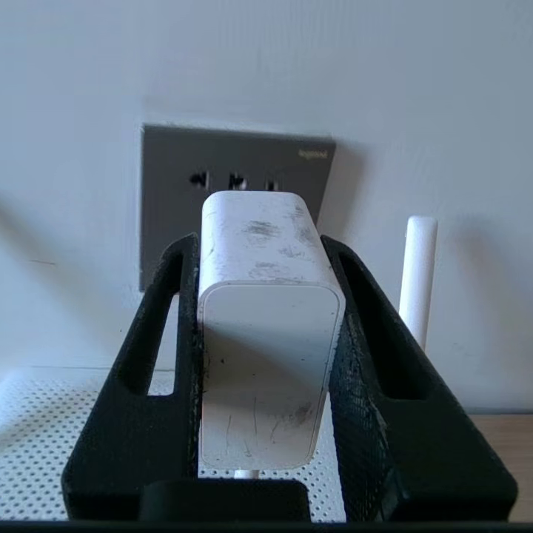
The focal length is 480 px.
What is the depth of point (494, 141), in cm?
25.7
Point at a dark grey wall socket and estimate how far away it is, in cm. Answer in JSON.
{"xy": [198, 161], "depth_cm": 23.1}
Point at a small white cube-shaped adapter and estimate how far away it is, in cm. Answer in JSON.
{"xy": [270, 312], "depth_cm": 9.7}
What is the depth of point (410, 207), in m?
0.274
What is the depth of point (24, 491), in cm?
25.2
